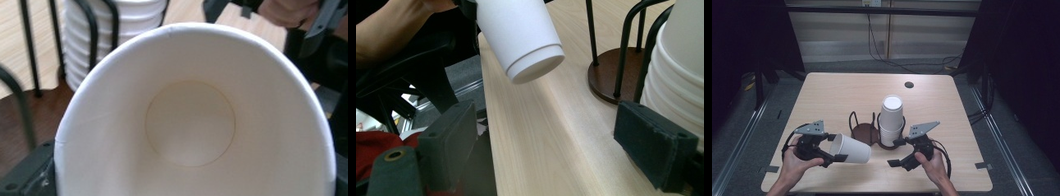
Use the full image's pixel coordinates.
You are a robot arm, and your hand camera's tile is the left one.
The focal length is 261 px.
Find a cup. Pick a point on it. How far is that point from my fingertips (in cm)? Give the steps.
Where the fingertips would meet: at (174, 149), depth: about 11.4 cm
Cup: at (194, 163), depth: about 15.0 cm
Forward = object depth - fingertip depth = 15.0 - 11.4 = 3.6 cm
Right of the fingertips: about 1.5 cm
Down from the fingertips: about 1.0 cm
Distance = sqrt(forward^2 + right^2 + down^2) = sqrt(3.6^2 + 1.5^2 + 1.0^2) = 4.0 cm
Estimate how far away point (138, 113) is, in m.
0.127
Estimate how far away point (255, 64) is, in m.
0.076
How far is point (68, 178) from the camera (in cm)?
7.9
